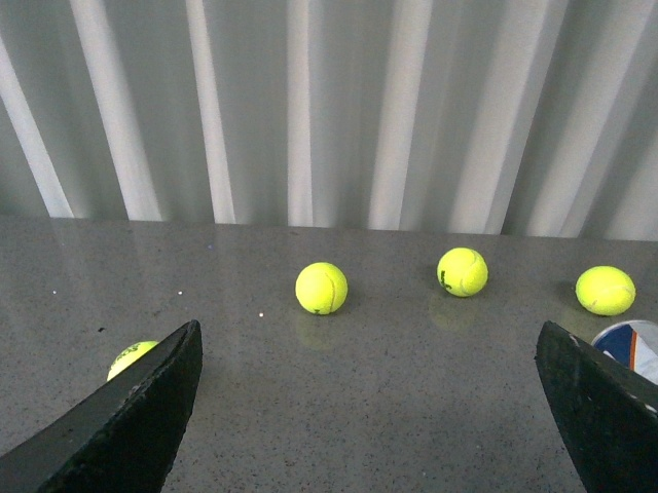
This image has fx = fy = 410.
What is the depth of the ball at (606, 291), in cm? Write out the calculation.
Actual span: about 6.6 cm
Endpoints: (606, 266), (606, 315)
Span in the image = 315 - 266 = 49 px
Depth = focal length * actual span / span in the image = 410 * 6.6 / 49 = 55.2 cm
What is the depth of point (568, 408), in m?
0.088
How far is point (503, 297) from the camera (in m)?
0.591
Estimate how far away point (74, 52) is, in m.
0.614
